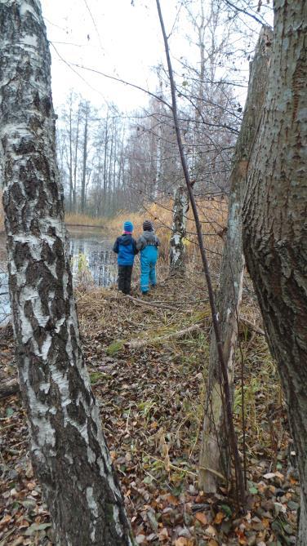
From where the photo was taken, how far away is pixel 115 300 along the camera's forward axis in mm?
6902

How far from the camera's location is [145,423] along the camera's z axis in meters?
3.09

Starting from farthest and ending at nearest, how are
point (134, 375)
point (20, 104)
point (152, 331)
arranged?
point (152, 331), point (134, 375), point (20, 104)

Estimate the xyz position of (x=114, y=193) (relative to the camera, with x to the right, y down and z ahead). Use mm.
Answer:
(-4857, -9918, 38156)

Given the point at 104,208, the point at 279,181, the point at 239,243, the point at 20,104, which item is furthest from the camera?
the point at 104,208

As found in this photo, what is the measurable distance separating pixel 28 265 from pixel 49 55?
3.78 feet

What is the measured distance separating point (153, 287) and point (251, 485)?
19.1 ft

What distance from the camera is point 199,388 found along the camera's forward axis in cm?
341

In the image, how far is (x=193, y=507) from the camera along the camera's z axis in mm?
2168

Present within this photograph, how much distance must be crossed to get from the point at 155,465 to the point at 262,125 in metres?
2.75

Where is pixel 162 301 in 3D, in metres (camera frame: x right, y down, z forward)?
(0.20, 0.60, 6.38)

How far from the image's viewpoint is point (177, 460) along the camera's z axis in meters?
2.64

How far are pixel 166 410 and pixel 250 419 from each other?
0.89 meters

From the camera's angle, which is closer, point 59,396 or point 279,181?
point 279,181

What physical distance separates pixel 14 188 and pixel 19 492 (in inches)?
96.8

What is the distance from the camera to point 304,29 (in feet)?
2.33

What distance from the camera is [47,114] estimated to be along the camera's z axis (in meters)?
1.61

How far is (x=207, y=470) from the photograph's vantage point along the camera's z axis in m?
2.15

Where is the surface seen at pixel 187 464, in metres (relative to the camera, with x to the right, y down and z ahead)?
(0.28, 1.61, 2.55)

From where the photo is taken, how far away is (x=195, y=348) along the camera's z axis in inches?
169

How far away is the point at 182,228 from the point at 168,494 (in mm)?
6617

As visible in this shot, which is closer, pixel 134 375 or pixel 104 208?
pixel 134 375

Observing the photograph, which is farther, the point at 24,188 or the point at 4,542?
the point at 4,542
